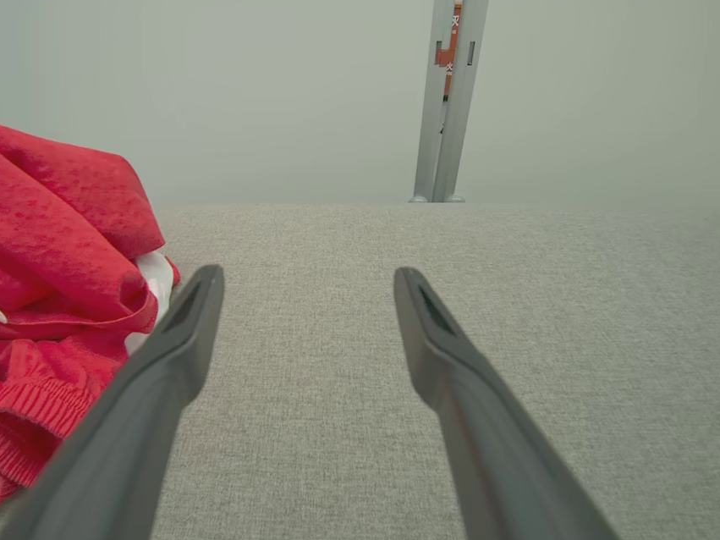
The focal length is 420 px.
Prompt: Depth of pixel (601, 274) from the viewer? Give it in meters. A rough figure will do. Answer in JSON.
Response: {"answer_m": 0.35}

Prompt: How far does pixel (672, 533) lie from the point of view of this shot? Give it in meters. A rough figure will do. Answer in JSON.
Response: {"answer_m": 0.19}

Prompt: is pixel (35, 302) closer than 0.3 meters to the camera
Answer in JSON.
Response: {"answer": true}

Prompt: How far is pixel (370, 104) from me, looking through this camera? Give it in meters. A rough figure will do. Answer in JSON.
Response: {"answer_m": 0.69}

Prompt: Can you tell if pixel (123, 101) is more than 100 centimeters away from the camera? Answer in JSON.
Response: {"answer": false}

